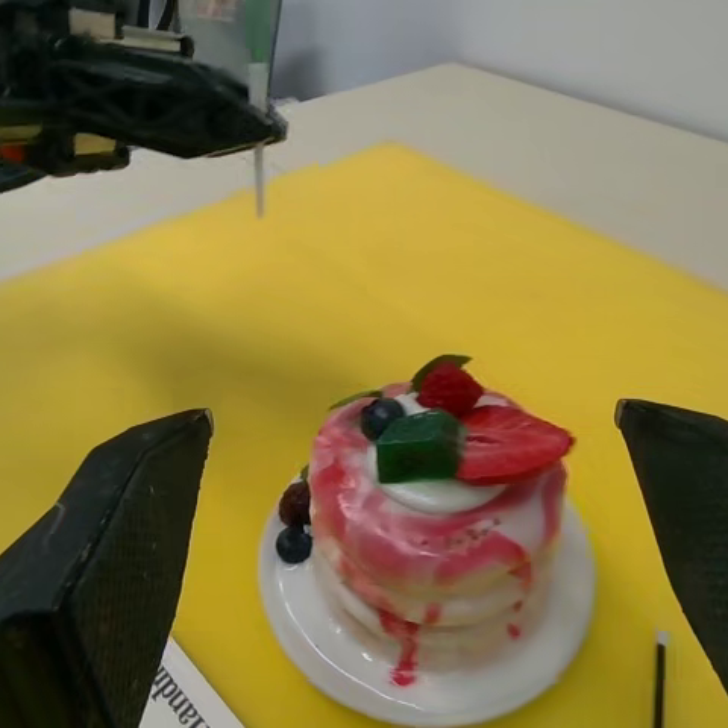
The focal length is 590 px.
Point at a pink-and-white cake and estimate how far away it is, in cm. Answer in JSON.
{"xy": [436, 478], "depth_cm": 16.4}
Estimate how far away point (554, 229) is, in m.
0.419
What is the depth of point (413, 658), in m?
0.185
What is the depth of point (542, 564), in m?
0.170
